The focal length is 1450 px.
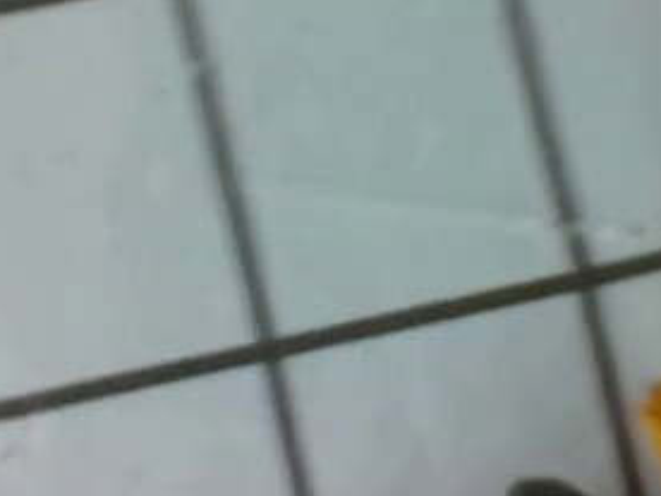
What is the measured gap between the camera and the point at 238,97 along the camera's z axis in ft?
0.578

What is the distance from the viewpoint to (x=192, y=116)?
0.577 feet

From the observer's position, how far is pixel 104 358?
0.174m

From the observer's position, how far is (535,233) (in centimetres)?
17.7

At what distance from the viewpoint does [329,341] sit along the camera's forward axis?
17.5cm

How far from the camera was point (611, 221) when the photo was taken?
178mm

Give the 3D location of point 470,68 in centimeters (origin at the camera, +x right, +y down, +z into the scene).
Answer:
(1.7, -2.2, 17.8)

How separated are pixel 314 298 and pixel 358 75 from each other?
2.8cm

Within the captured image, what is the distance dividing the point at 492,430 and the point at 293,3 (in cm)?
5.7

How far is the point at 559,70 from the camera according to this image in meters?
0.179

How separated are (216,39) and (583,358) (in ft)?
0.194

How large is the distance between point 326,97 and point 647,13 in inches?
1.63

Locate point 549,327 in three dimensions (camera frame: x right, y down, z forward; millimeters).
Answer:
(27, 10, 177)

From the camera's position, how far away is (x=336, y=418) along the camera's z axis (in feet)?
0.575

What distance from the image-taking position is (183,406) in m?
0.175

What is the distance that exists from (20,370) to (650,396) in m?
0.074

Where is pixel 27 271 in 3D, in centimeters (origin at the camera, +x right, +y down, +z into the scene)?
(-3.6, 0.3, 17.4)

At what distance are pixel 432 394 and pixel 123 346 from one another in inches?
1.48
